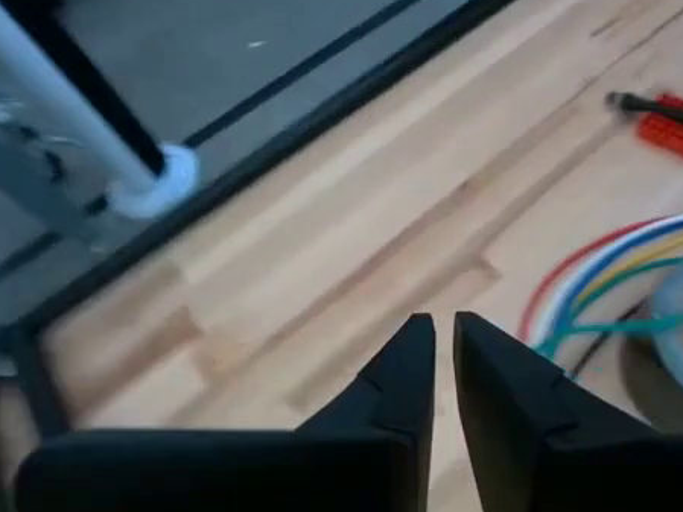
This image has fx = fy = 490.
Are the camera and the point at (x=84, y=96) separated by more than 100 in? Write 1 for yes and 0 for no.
0

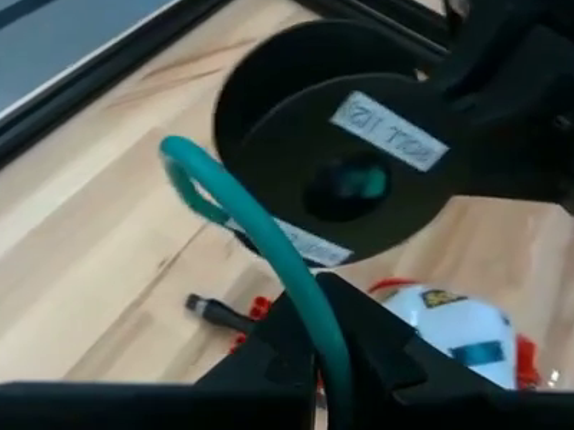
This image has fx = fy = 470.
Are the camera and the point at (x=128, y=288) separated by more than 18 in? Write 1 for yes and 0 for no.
0

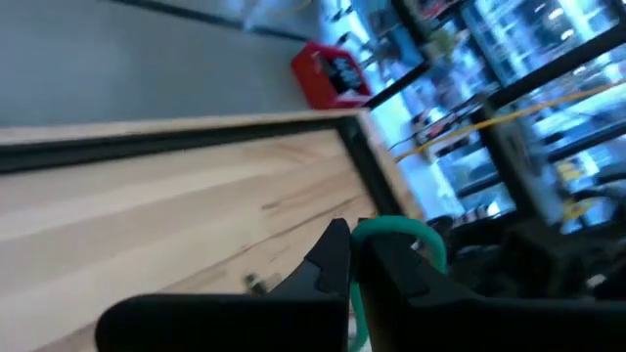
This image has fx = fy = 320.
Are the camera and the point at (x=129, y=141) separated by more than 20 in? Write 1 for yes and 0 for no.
0

